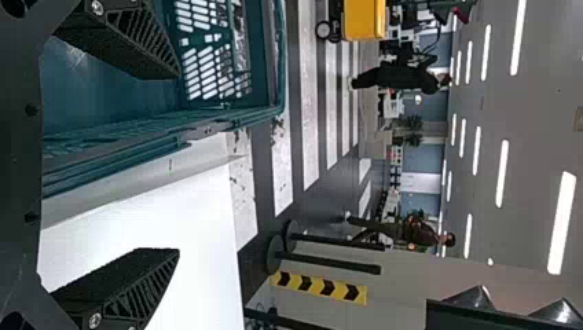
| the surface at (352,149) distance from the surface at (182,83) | 18.0 ft |
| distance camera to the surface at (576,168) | 10.1 ft |
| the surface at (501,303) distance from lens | 6.9 ft |
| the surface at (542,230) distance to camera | 12.3 ft |
